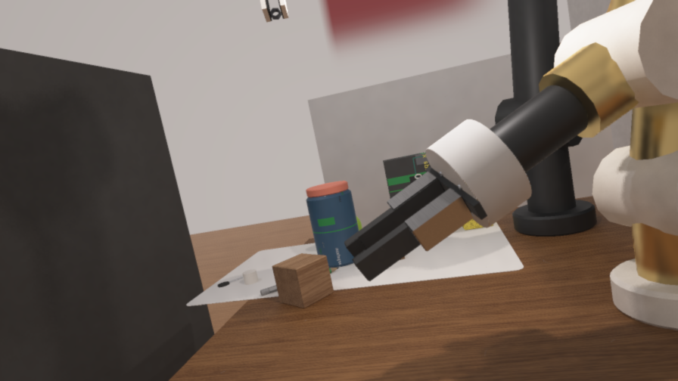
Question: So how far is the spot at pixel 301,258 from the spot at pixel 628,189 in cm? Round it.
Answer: ~43 centimetres

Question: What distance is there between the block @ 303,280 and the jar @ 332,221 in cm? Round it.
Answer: ~17 centimetres

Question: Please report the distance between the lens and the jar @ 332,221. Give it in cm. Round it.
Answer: ~75 centimetres

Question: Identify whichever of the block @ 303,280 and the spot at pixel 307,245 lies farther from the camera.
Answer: the spot at pixel 307,245

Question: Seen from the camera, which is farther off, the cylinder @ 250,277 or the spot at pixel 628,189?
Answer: the cylinder @ 250,277

